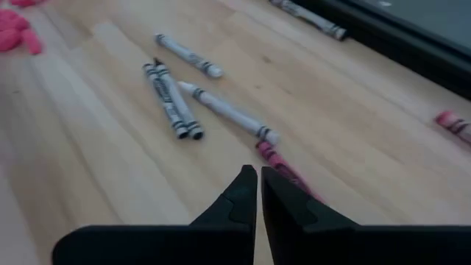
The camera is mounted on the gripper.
Prompt: If this photo were printed on thin paper and viewed through the back against a light, would the grey crayon at <196, 133> appear to the right or left of the magenta crayon at <455, 124>?
A) left B) right
Response: B) right

Prompt: Switching this landscape shot to portrait by rotating it 90 degrees to the right, is the magenta crayon at <455, 124> below or above the grey crayon at <196, 133>?
A) below B) above
Response: A) below

